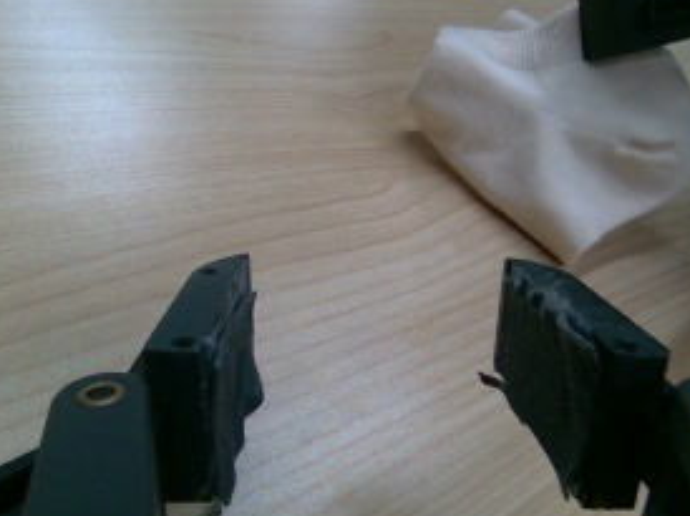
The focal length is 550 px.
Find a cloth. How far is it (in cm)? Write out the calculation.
Pixel: (572, 137)
Opposite edges: (481, 30), (656, 205)
Size in pixels = sqrt((656 - 481)^2 + (205 - 30)^2) = 247 px
Actual size ≈ 8.4 cm
Distance from the camera = focal length * actual size / size in pixels = 550 * 8.4 / 247 = 18.7 cm
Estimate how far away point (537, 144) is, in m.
0.182
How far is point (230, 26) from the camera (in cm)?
22.1
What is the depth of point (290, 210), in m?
0.164
